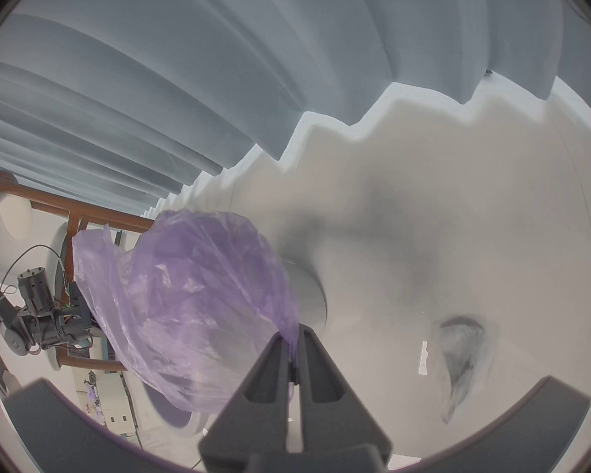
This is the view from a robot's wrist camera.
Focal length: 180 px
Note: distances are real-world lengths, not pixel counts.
Input: what is distance between pixel x=386, y=87 and pixel x=313, y=148
Round it.
Output: 20 centimetres
Input: what is distance between pixel x=364, y=387 and pixel x=319, y=324
Round it.
Output: 12 centimetres
Input: what is distance between pixel x=322, y=246 and pixel x=264, y=97
Round it.
Output: 30 centimetres
Input: How far away from the viewer does pixel x=386, y=87 sit? Round it.
Output: 28 centimetres
Input: Along the viewing direction, how far away is pixel x=319, y=324? Round it.
Output: 28 centimetres
Input: Determine whether pixel x=322, y=246 or pixel x=276, y=180 is closer to the camera.
Output: pixel x=322, y=246
Input: What's the camera-distance offset of pixel x=313, y=148 beyond pixel x=364, y=387? Round it.
Output: 16 centimetres
